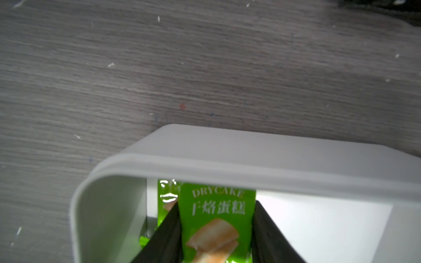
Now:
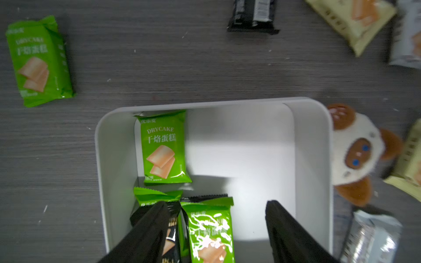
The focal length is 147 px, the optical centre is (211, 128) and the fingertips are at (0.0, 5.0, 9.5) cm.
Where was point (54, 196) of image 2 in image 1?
[30, 218]
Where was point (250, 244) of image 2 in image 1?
out of view
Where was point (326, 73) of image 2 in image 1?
out of view
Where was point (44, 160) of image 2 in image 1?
[13, 171]
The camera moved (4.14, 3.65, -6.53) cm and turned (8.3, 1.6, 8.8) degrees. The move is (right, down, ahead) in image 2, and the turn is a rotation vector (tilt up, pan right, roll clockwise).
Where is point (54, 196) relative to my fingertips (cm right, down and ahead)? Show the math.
Same point in image 1: (30, 218)
Lens distortion: small
Without the rotation = (30, 218) rotated by (-8.3, -1.6, -8.8) degrees = (15, 288)
Parallax in y = 288 - 196 = 92 px
Pixels from centre = 288 - 128 = 160 px
Depth = (focal length * move down - pixels from centre * move ahead) / parallax = (147 * 3.65 - 160 * (-6.53)) / 92 = (536.55 - (-1044.8)) / 92 = 1581.35 / 92 = 17.2 cm
Right of the camera: about -18.5 cm
Down from the camera: about 7.5 cm
Offset = (right, down, depth) - fingertips = (-18.5, 7.5, 17.2) - (0.0, 5.0, 9.5) = (-18.5, 2.5, 7.7) cm
If I closed now, would that point be between the fingertips? no
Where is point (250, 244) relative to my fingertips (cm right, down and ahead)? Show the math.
Same point in image 1: out of view, so can't triangulate
Depth by eye: about 17.7 cm
Right of the camera: about 4.6 cm
Down from the camera: about 13.1 cm
Offset = (right, down, depth) - fingertips = (4.6, 13.1, 17.7) - (0.0, 5.0, 9.5) = (4.6, 8.1, 8.2) cm
If I closed now, would that point be between the fingertips? no
